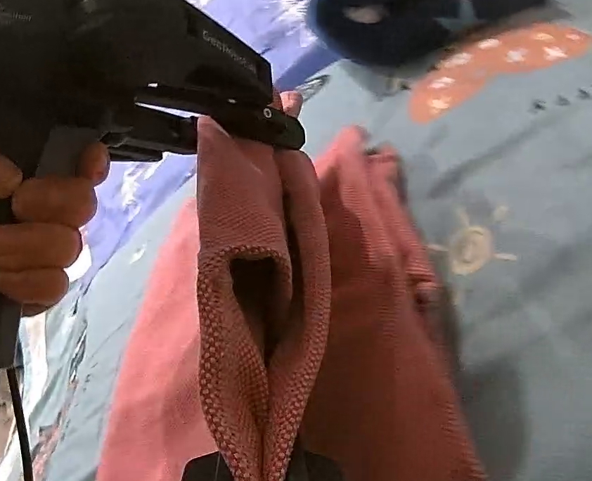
From the camera's point of view, is the point at (440, 259) or the point at (97, 140) farther away?
Answer:
the point at (440, 259)
Find the distance between the point at (87, 176) and the camera.
Answer:
roughly 13.9 cm
Tell me how far into the scene the point at (503, 204) sits, measured from the camera.
Answer:
roughly 17.7 cm
Distance of the point at (105, 287) from the lens?
Answer:
roughly 69.0 cm
The point at (381, 353) — depth?
Answer:
roughly 14.5 cm
